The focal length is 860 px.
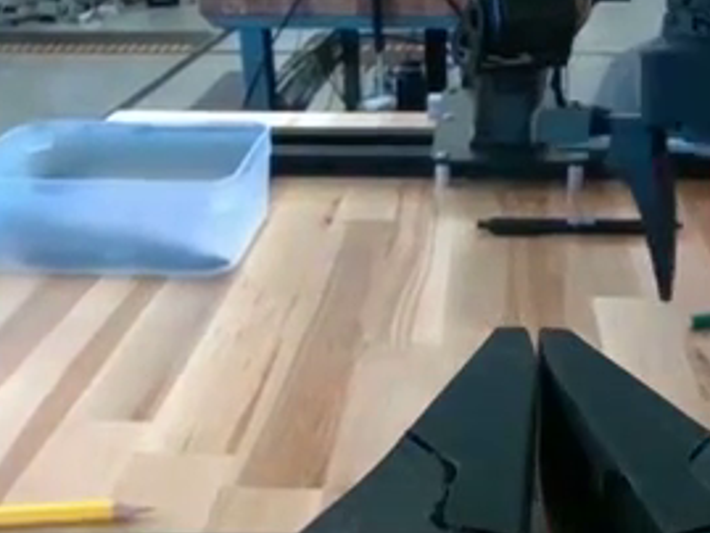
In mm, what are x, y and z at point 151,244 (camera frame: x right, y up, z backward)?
(-128, 15, -569)

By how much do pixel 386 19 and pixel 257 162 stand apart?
1.165 meters

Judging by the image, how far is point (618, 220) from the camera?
1.974ft

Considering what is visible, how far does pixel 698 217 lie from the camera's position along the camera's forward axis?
23.98 inches

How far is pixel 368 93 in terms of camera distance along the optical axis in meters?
2.506

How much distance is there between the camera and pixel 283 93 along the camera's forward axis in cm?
190.1

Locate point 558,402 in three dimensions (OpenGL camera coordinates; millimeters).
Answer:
(20, -13, -84)

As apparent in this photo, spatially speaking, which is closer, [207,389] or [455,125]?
[207,389]

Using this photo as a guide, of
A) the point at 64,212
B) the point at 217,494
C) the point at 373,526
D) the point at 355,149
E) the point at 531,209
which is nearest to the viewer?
the point at 373,526

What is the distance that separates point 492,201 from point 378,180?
0.102 metres

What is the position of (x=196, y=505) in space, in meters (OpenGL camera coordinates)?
(-0.065, -0.100, -0.377)

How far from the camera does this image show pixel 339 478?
384mm

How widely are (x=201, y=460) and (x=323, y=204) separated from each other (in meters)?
0.307

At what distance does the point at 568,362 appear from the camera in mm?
91

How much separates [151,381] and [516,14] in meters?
0.389

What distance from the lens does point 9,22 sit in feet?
17.371

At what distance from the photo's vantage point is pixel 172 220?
0.559m

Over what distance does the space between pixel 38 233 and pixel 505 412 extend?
1.771 ft

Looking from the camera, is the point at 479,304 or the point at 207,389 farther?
the point at 479,304

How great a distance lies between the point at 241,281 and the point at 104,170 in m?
0.184

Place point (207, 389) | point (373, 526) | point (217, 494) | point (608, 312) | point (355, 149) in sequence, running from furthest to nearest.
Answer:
point (355, 149), point (608, 312), point (207, 389), point (217, 494), point (373, 526)

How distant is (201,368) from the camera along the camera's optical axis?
47.3 centimetres

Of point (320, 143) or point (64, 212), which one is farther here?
point (320, 143)
